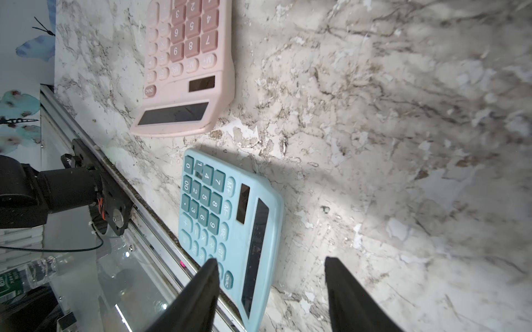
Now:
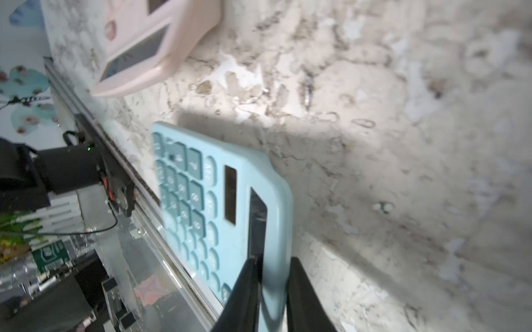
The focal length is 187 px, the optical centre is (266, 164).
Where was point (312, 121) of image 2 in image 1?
[287, 161]
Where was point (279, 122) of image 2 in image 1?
[267, 160]
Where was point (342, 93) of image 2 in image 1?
[302, 148]
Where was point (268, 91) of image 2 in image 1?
[261, 142]
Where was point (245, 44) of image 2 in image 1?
[248, 114]
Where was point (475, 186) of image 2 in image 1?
[362, 196]
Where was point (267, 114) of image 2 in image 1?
[260, 155]
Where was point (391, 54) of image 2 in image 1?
[324, 133]
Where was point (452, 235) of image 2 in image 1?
[355, 222]
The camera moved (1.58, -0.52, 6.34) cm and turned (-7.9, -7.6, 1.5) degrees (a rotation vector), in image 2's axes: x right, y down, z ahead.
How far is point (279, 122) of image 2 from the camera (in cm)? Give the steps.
Same point in image 1: (267, 160)
Lens distortion: small
With the camera's turn undone = (267, 160) rotated by (7.9, 7.6, -1.5) degrees = (292, 133)
Parallax in x = 292 − 279 = 13 px
Pixels from centre = 292 − 266 = 26 px
Depth = (focal length × move right − pixels from centre × move ahead) / parallax = (187 × 1.58 − 26 × 6.34) / 13 = (295.46 − 164.84) / 13 = 130.62 / 13 = 10.0 cm
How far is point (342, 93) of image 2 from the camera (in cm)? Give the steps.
Same point in image 1: (302, 148)
Lens distortion: small
With the camera's turn undone = (302, 148) rotated by (7.9, 7.6, -1.5) degrees = (329, 119)
Parallax in y = 119 − 93 = 26 px
Pixels from centre = 119 − 164 = -45 px
Depth = (focal length × move down − pixels from centre × move ahead) / parallax = (187 × (-0.52) − (-45) × 6.34) / 26 = (-97.24 − (-285.3)) / 26 = 188.06 / 26 = 7.2 cm
